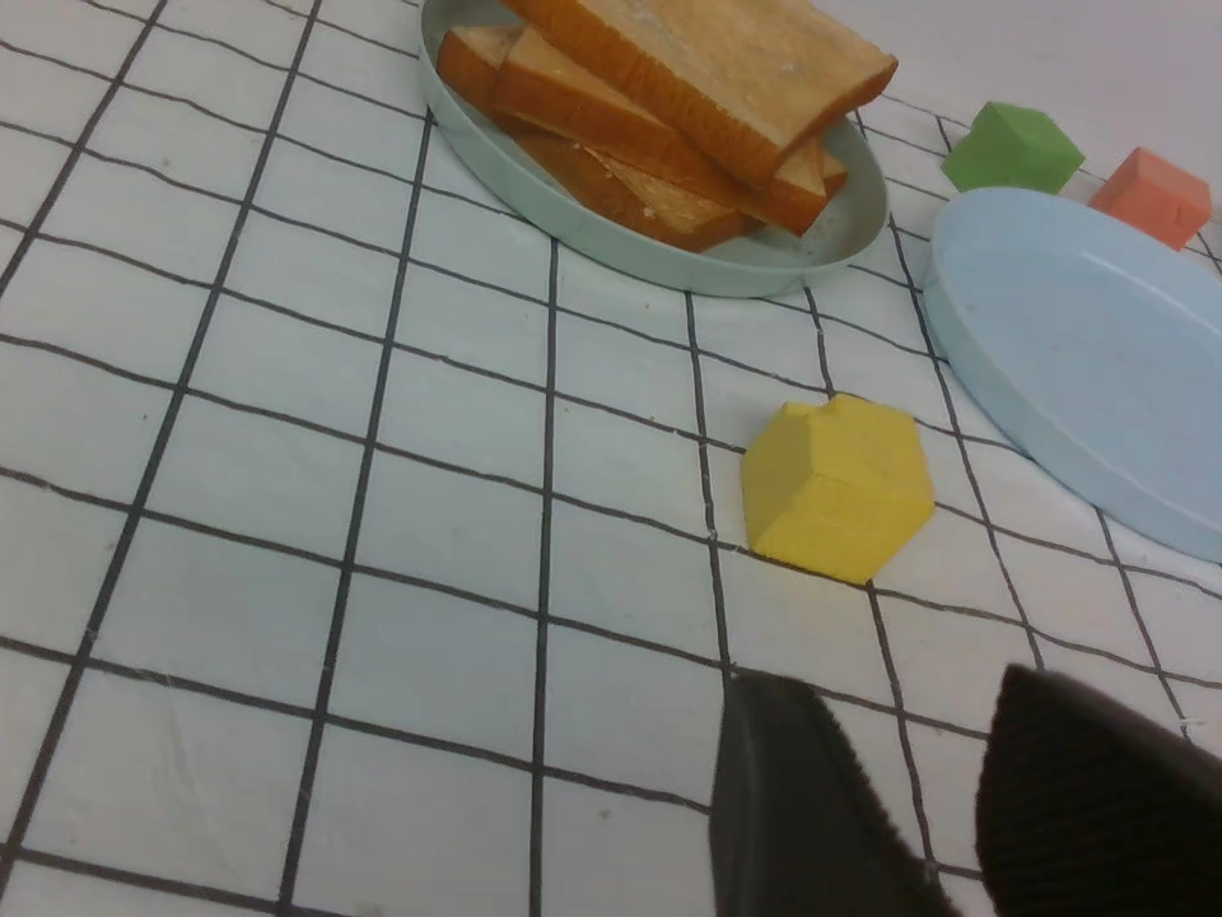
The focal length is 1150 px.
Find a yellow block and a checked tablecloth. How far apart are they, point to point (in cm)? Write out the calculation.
Yellow block: at (835, 488), depth: about 28.2 cm
Checked tablecloth: at (147, 447), depth: about 25.0 cm
Gap in the image plane: about 16.0 cm
Depth gap = 28.2 - 25.0 = 3.2 cm
Total distance = sqrt(gap in the image plane^2 + depth gap^2) = sqrt(16.0^2 + 3.2^2) = 16.3 cm
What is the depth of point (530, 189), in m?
0.352
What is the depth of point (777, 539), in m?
0.296
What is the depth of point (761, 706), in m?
0.106
